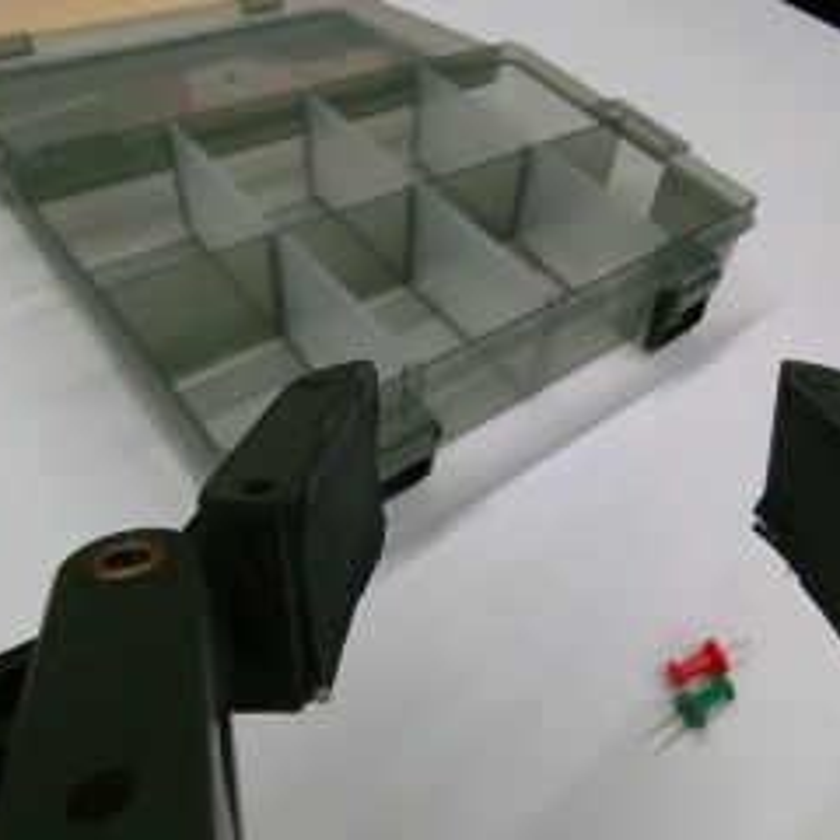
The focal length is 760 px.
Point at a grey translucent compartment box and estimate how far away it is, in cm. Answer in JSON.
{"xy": [320, 183], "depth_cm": 27.8}
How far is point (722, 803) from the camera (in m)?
0.168
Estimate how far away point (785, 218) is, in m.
0.333
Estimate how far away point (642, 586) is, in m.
0.201
